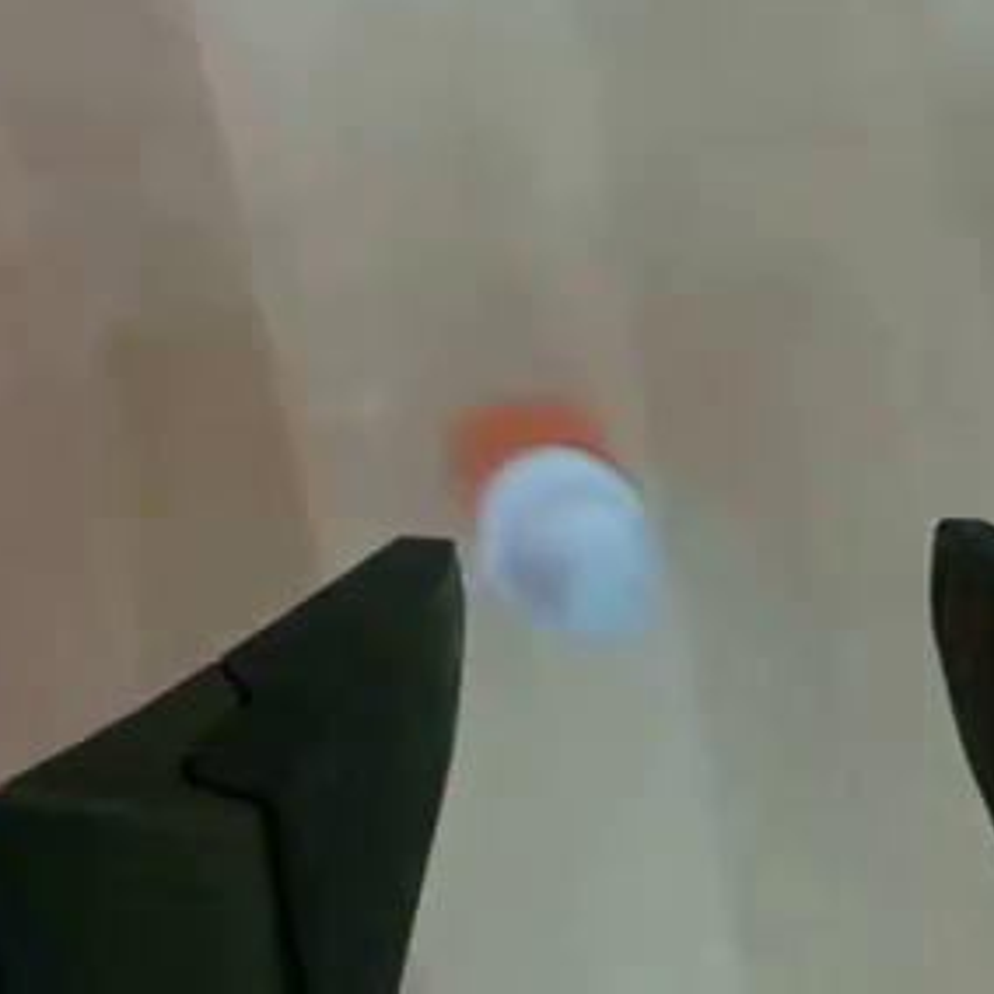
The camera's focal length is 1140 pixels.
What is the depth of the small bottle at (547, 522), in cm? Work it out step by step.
True size: about 1.8 cm
Edge pixels: (477, 542), (643, 497)
Size in the image = sqrt((643 - 477)^2 + (542 - 497)^2) = 172 px
Depth = focal length * true size / size in the image = 1140 * 1.8 / 172 = 11.9 cm
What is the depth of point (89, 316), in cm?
14.3
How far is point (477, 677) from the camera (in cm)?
15.9
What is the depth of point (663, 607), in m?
0.162
